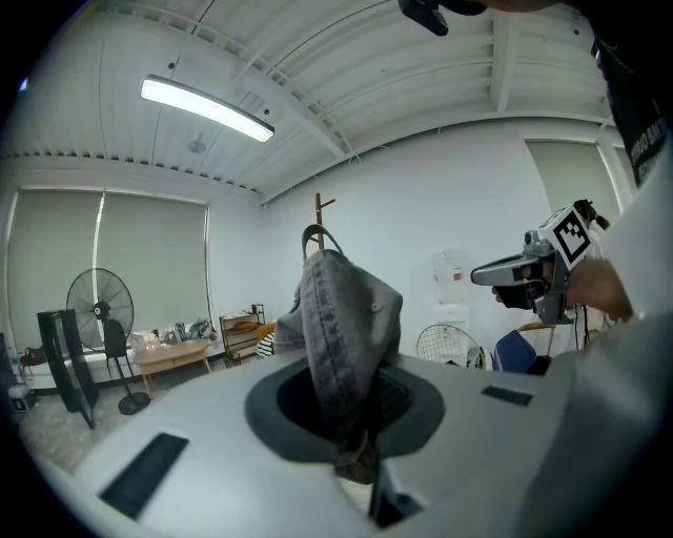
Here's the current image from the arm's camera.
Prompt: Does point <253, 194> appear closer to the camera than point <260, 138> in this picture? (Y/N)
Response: N

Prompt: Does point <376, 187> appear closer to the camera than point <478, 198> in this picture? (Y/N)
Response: N

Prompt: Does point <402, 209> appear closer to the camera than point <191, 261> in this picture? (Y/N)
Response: Y

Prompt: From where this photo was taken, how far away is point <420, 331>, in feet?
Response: 5.0

